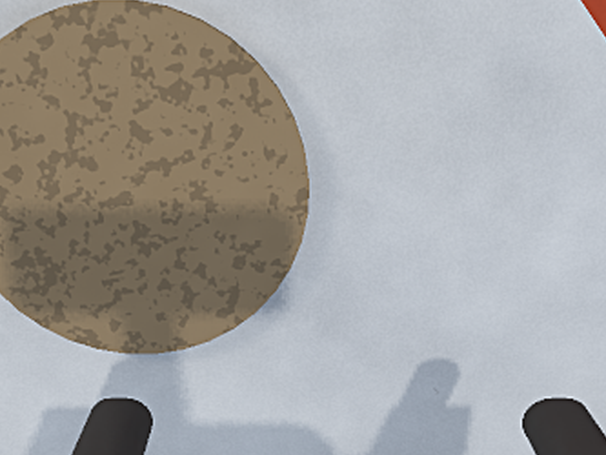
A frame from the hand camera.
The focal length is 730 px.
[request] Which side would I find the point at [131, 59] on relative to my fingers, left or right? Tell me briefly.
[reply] Confirmed: left.
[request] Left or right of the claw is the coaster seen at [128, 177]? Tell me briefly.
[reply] Left for the coaster seen at [128, 177].
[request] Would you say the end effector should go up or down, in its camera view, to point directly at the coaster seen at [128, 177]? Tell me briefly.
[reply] Shift up, then it points at the coaster seen at [128, 177].
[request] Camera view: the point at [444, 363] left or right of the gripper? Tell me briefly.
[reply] Hmm, right.
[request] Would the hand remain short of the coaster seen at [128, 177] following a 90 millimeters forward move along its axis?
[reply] no
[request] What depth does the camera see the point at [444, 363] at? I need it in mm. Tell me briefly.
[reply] 216 millimeters, roughly.
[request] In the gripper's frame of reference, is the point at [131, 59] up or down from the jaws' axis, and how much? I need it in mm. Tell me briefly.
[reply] Nudge it 65 millimeters up.
